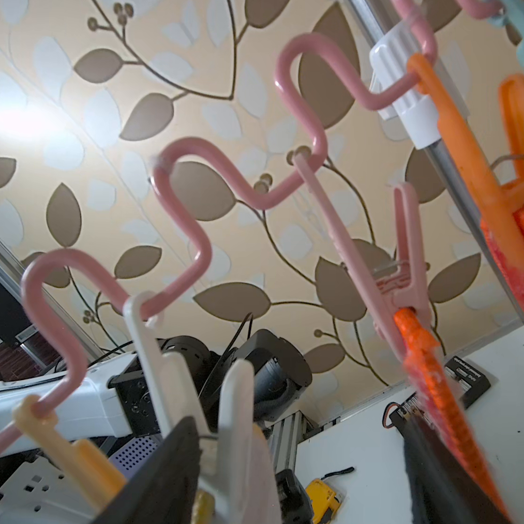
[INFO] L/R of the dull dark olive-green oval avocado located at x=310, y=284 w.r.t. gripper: not in frame
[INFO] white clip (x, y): x=229, y=421
